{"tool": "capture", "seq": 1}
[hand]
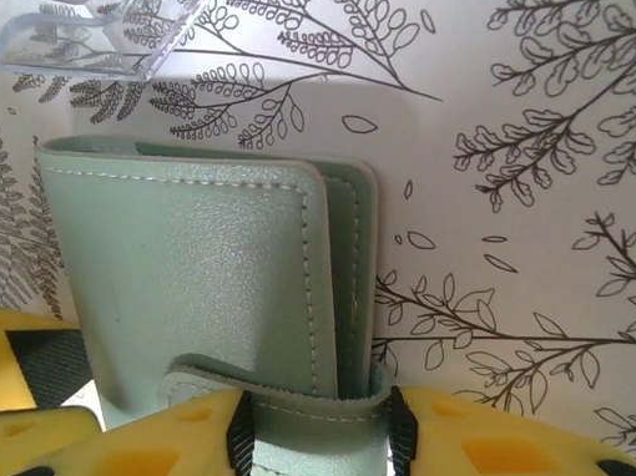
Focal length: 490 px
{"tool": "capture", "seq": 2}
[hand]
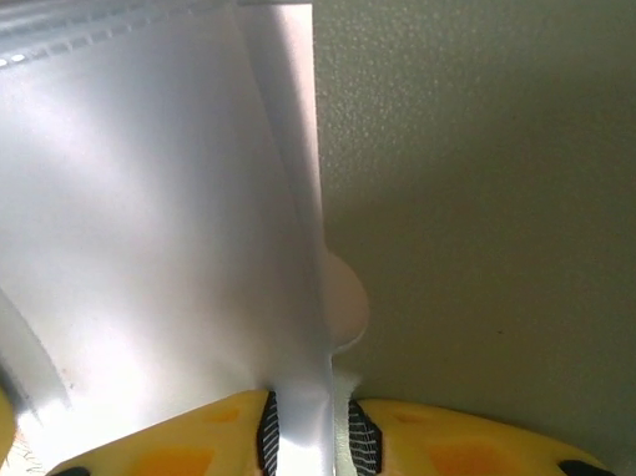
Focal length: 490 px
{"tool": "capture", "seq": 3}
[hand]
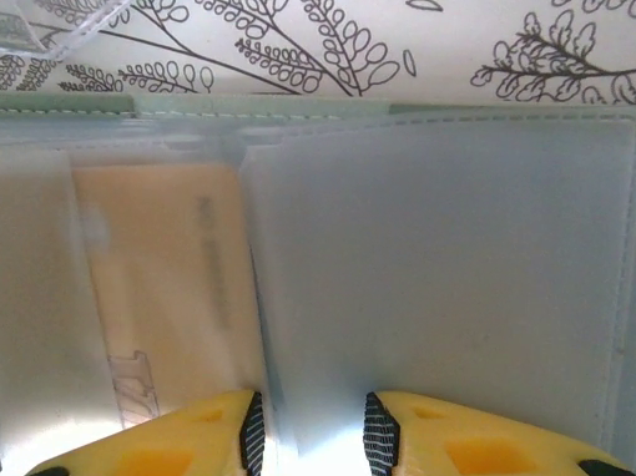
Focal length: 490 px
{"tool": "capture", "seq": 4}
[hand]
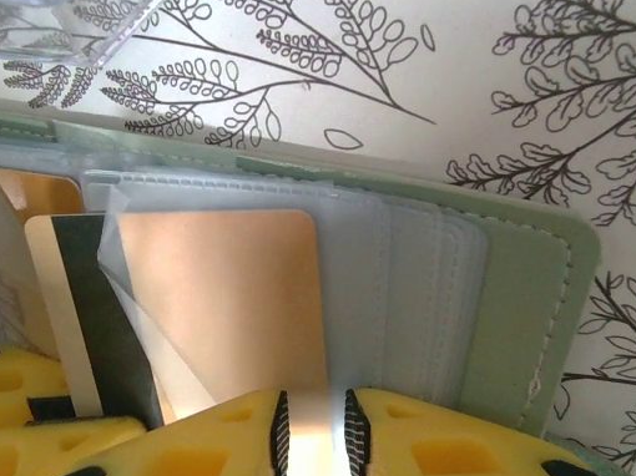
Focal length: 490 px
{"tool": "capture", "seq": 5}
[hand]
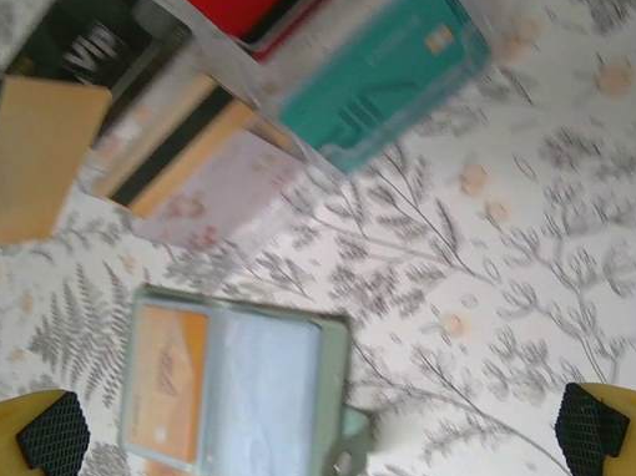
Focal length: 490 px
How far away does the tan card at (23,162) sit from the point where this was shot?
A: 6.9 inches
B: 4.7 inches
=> A
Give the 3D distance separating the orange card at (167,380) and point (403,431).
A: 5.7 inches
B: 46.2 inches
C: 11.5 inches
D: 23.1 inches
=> A
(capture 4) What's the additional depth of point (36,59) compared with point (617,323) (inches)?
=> 0.9 inches
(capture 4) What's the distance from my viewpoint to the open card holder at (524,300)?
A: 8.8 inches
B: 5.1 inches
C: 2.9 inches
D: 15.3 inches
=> C
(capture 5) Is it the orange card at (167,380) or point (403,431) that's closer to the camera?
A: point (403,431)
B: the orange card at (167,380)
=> A
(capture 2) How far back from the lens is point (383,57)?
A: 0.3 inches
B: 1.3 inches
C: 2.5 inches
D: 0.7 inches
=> C
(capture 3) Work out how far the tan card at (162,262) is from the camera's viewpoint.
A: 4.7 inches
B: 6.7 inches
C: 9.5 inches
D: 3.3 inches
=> D
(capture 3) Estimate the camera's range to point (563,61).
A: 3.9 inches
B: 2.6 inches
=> B
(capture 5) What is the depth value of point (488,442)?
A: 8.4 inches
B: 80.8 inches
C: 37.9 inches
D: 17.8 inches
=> A
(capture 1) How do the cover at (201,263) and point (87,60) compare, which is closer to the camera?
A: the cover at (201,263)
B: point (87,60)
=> A
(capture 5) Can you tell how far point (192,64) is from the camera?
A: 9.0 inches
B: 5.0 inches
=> A
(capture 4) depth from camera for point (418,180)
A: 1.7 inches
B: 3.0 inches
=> B
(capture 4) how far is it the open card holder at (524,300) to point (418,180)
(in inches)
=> 1.0 inches
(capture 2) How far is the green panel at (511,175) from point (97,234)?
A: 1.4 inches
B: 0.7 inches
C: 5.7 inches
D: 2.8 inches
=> D
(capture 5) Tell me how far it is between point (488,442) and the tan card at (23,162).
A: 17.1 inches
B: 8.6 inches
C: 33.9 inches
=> B
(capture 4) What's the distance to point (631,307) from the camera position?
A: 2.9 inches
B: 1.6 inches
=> A
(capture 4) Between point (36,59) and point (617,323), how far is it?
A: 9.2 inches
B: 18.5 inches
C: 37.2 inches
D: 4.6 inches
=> D
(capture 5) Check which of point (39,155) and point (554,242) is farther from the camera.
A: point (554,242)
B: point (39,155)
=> A
